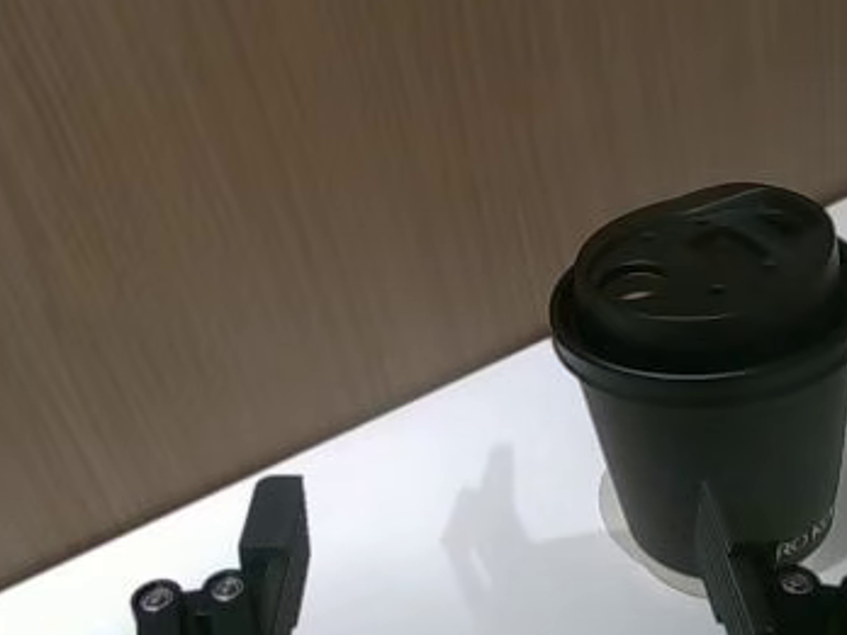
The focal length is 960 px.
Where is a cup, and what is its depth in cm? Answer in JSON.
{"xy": [721, 380], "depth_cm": 23.5}
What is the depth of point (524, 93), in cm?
39.3
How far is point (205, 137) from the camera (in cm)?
34.3
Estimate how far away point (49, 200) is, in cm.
32.7
